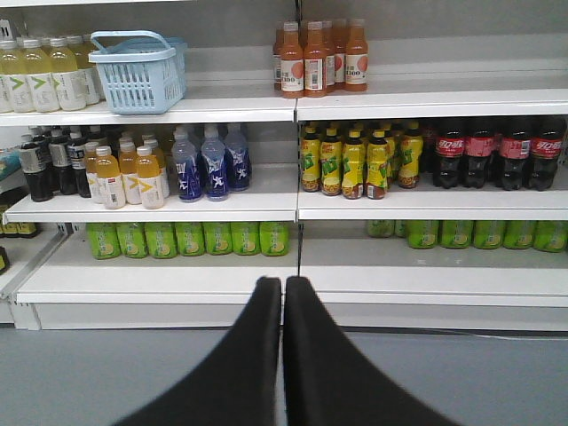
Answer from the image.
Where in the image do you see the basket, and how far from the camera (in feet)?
x=138, y=72, 4 ft
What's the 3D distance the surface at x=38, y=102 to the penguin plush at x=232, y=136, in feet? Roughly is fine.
Not visible.
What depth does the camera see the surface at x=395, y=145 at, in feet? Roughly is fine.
4 ft.
